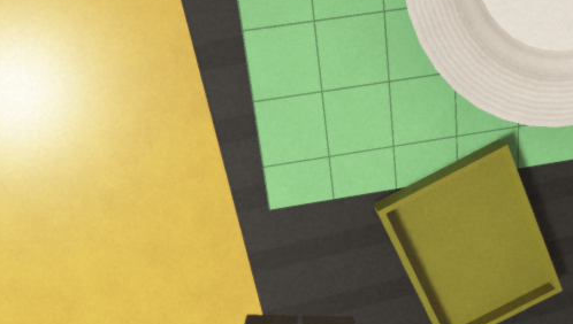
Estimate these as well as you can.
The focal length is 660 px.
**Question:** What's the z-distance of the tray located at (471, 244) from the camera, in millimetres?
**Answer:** It's roughly 442 mm from the lens.

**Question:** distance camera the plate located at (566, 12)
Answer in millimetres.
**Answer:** Depth: 397 mm.

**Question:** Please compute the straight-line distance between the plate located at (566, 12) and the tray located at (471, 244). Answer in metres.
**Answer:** That's roughly 0.158 m.

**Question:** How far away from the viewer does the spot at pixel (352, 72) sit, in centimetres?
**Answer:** It's 39.8 cm away.

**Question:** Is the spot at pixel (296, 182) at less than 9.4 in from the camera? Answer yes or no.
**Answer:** No.

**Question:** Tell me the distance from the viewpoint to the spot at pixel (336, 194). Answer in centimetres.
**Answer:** Maybe 42.2 cm.

